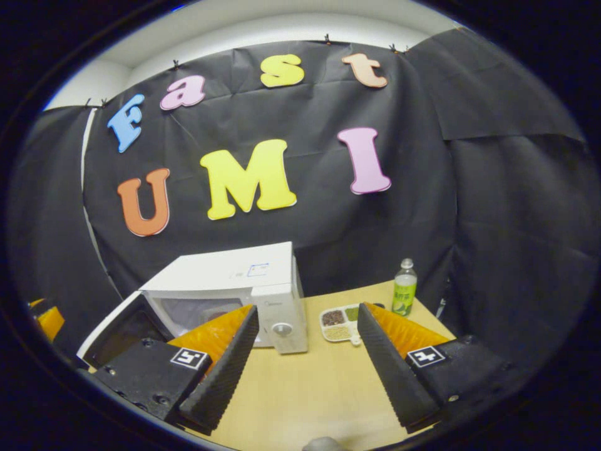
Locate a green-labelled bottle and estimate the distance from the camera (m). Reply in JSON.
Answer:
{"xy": [404, 287], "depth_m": 0.451}

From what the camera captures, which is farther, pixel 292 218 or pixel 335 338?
pixel 292 218

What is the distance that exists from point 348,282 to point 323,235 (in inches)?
10.94

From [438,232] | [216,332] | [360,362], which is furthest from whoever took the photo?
[438,232]

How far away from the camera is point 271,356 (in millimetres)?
417

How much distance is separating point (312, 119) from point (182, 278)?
798mm

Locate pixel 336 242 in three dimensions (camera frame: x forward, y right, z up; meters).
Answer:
(0.810, 0.149, -0.077)

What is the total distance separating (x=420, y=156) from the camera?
0.741 m

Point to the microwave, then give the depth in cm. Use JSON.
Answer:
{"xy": [238, 282], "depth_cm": 41.0}

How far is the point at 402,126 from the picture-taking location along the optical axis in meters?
0.712

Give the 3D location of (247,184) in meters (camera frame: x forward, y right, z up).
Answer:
(0.755, -0.209, 0.185)

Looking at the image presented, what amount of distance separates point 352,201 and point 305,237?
0.831 feet

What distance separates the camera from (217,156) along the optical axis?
0.716m

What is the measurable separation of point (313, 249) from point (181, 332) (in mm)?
618

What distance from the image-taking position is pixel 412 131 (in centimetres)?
71.4

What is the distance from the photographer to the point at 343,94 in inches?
26.86

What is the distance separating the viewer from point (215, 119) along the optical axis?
0.675m

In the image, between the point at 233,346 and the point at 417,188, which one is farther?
the point at 417,188

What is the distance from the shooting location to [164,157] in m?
0.677
